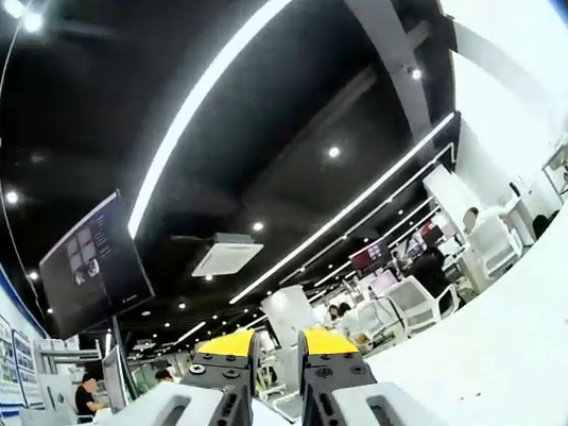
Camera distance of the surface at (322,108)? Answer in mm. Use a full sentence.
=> The depth of the surface at (322,108) is 2399 millimeters.
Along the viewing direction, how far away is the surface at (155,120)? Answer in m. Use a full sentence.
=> From the viewpoint of this photo, the surface at (155,120) is 1.710 meters away.
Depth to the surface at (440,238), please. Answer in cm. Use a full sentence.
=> Seen from the camera, the surface at (440,238) lies at a depth of 491.1 centimeters.
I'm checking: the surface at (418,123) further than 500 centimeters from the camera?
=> No.
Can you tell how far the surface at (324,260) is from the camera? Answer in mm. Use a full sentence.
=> The distance between the lens and the surface at (324,260) is 6052 millimeters.
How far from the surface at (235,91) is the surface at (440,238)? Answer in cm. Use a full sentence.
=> A string stretched from the surface at (440,238) to the surface at (235,91) would measure 582.2 centimeters.
